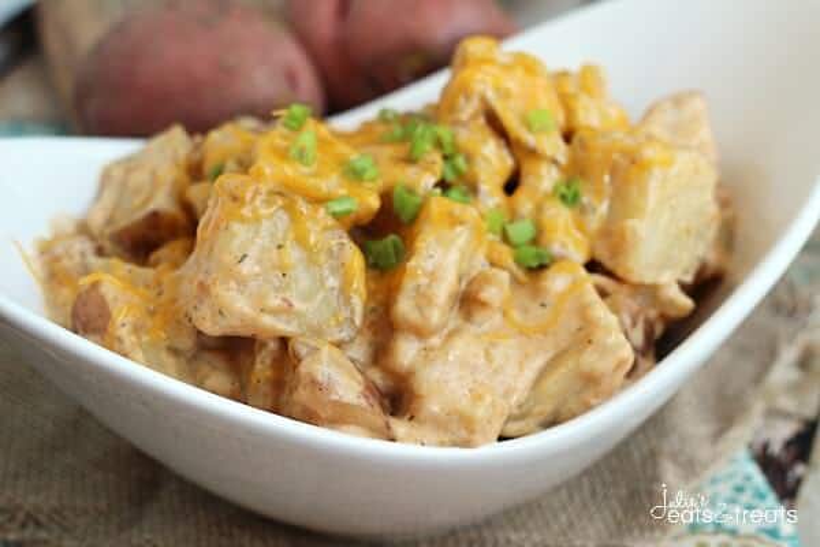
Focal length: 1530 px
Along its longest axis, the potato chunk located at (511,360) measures 50 mm.
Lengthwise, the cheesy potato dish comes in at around 144 mm.
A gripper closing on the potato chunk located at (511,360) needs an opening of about 34 mm.
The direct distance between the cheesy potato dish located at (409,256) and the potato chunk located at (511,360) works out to 31 mm.
